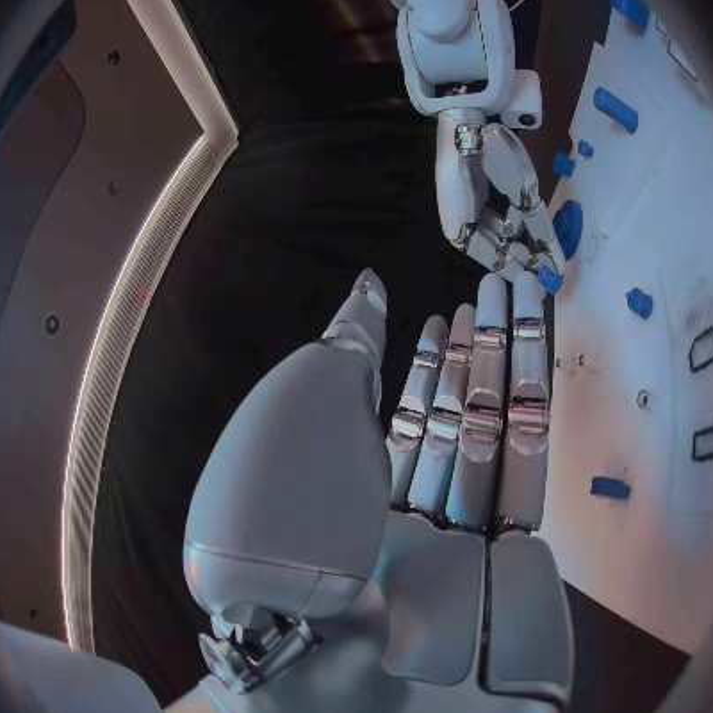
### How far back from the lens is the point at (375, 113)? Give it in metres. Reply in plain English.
The point at (375, 113) appears at a camera distance of 0.839 m.

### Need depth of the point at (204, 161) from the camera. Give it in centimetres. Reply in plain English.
In this image, the depth of the point at (204, 161) is roughly 89.9 cm.

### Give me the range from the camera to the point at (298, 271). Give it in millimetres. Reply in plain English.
The range from the camera to the point at (298, 271) is 720 mm.

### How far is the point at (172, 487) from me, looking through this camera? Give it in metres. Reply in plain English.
The estimated depth of the point at (172, 487) from the camera is 0.631 m.

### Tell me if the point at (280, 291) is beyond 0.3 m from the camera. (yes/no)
Yes.

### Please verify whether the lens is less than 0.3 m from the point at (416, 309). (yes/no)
No.

